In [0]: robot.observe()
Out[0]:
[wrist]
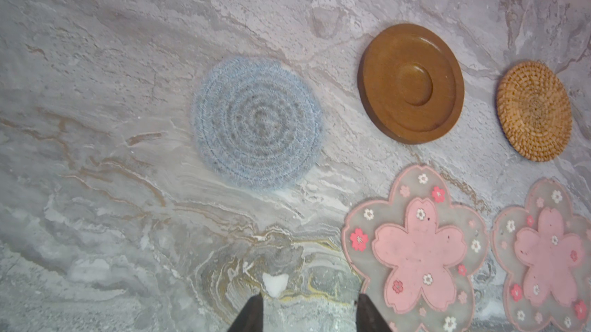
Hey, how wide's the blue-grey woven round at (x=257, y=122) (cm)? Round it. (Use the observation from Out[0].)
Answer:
11 cm
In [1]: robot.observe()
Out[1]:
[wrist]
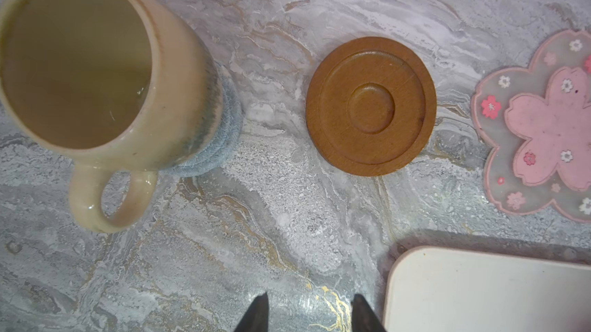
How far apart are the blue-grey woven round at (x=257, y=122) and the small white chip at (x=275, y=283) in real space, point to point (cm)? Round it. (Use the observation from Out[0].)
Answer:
12 cm
